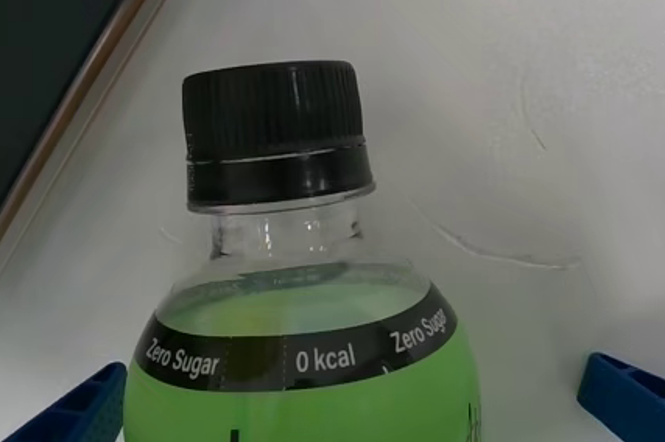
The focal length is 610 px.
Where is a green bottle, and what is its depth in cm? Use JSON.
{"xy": [316, 428], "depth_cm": 8.2}
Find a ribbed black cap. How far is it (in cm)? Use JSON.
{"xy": [274, 115], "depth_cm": 9.3}
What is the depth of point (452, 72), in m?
0.13
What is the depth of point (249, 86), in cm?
9.3
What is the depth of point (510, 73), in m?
0.13
